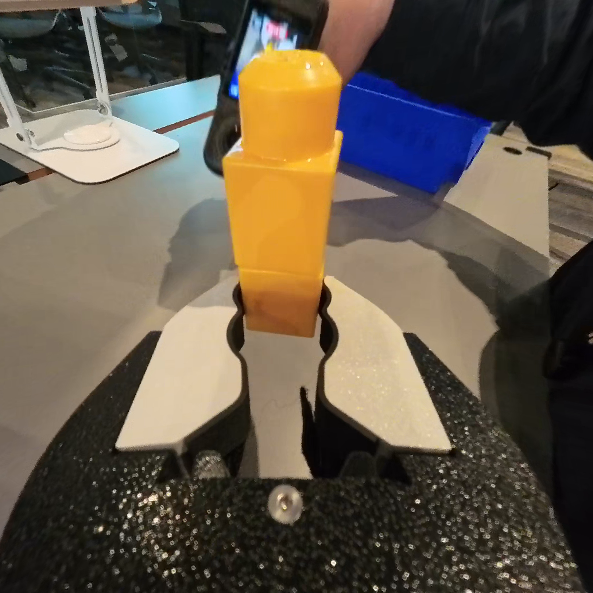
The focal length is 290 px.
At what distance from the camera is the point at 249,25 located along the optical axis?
16.0 centimetres

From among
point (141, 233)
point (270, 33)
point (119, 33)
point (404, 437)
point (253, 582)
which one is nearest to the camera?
point (253, 582)

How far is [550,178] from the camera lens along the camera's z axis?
235.8 cm

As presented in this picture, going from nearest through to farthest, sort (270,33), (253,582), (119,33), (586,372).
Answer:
(253,582)
(270,33)
(586,372)
(119,33)

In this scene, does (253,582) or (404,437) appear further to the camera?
(404,437)

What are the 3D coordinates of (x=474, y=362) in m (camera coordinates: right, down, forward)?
(0.149, 0.056, 0.257)

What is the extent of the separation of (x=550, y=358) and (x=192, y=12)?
1.599 m

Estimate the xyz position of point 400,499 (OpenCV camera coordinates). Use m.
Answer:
(0.018, 0.035, 0.051)

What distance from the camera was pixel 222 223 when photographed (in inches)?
13.35

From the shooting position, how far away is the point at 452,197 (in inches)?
17.70

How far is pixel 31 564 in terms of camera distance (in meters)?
0.043

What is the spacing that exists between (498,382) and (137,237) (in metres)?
0.363

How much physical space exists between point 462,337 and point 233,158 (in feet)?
0.877

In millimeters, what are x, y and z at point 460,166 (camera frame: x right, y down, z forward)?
(218, -174, 410)

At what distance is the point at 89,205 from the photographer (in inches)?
12.93

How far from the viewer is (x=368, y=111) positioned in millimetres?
420

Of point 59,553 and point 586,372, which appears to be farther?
point 586,372

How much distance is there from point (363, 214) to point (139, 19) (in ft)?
11.228

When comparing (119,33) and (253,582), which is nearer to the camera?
(253,582)

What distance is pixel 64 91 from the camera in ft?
7.481

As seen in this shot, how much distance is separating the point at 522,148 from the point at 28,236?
0.833 m

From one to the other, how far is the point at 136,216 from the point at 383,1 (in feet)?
0.959

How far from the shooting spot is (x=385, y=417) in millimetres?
69
